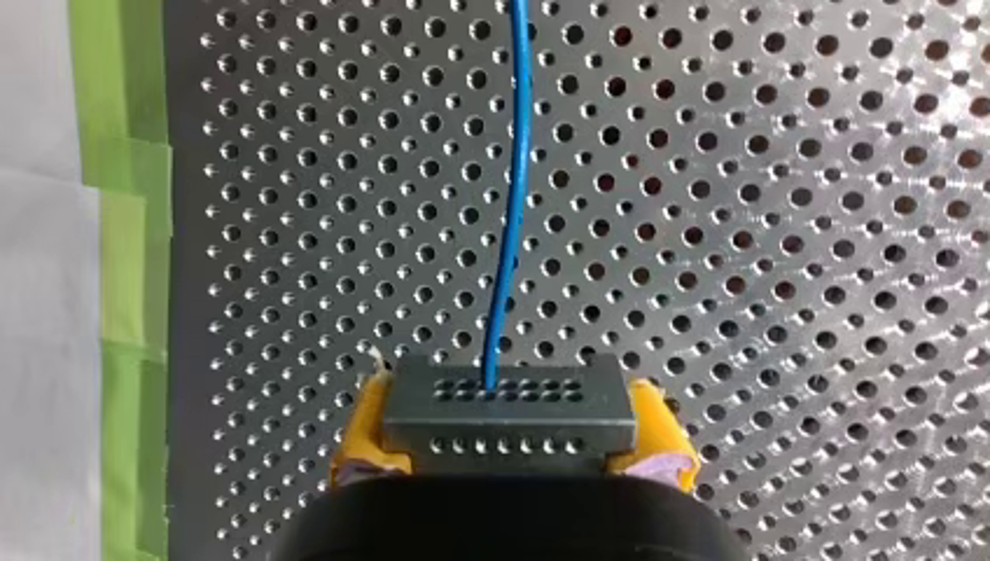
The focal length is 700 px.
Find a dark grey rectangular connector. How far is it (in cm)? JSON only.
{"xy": [545, 426], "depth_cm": 12.0}
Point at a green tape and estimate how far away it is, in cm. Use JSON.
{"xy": [117, 61], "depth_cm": 34.2}
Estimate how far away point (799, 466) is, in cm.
32.7
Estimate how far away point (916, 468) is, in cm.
31.0
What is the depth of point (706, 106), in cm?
29.3
